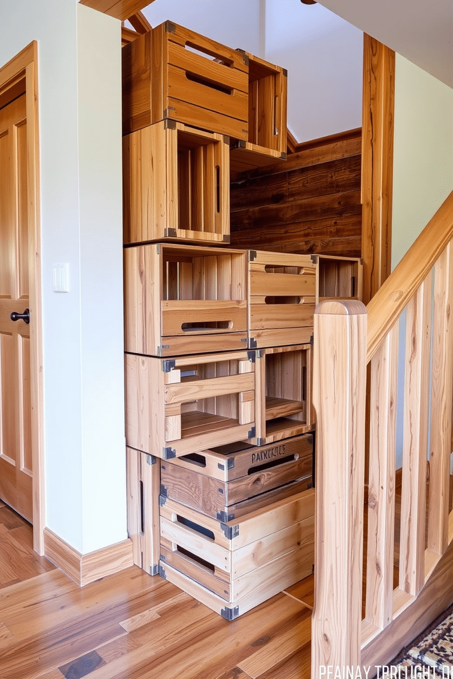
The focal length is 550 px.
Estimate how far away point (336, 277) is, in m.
2.71
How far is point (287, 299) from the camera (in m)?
2.11
